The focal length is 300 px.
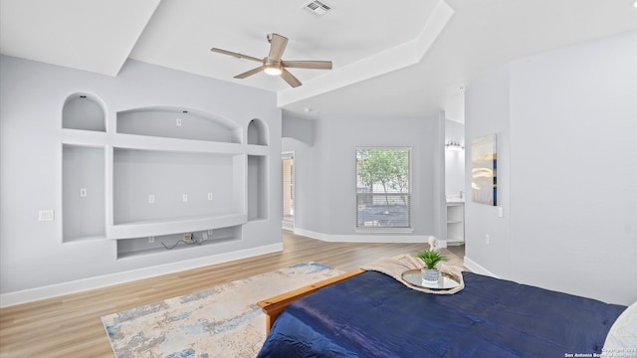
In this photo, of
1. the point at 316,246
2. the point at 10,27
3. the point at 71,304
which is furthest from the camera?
the point at 316,246

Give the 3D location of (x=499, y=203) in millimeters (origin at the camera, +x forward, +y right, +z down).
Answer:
(3697, 2252, 304)

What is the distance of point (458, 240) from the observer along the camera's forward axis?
6254mm

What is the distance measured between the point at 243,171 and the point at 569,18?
4.45 metres

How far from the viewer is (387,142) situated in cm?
654

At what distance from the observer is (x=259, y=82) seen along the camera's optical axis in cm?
495

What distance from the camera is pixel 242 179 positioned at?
511cm

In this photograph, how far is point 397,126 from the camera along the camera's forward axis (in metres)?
6.50

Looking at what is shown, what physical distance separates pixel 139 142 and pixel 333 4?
3068 mm

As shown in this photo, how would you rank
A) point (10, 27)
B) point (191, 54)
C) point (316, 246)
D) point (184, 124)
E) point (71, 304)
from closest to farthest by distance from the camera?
point (10, 27), point (71, 304), point (191, 54), point (184, 124), point (316, 246)

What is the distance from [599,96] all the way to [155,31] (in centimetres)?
465

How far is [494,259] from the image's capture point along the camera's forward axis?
3.81 meters

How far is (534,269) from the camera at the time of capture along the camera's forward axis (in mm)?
3305

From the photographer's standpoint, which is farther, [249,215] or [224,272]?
[249,215]

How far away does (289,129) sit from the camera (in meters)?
6.49

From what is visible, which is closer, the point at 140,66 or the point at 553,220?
the point at 553,220

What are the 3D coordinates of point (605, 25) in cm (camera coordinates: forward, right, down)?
(266, 257, -138)

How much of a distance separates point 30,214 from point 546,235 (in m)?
5.76

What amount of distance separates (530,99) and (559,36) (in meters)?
0.70

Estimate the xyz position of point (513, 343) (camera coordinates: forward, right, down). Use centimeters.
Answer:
(138, 90, 76)

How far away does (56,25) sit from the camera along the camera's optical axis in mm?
2637

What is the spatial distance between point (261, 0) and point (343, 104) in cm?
294

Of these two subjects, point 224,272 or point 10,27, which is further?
point 224,272
